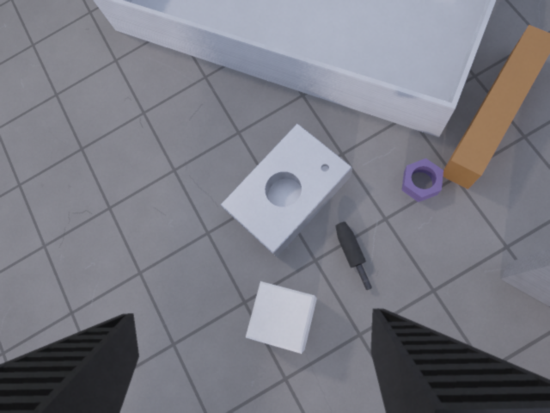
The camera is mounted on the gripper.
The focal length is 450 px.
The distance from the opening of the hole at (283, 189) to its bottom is 1.3cm.
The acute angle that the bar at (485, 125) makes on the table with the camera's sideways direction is 58 degrees.
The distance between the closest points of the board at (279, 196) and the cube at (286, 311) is 1.6cm.
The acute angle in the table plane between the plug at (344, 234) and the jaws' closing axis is 70 degrees.
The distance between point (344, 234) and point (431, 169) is 5.9cm.
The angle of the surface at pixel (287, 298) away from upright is 90 degrees.
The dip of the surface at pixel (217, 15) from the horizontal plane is 0 degrees.
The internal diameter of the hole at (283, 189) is 2.0cm.
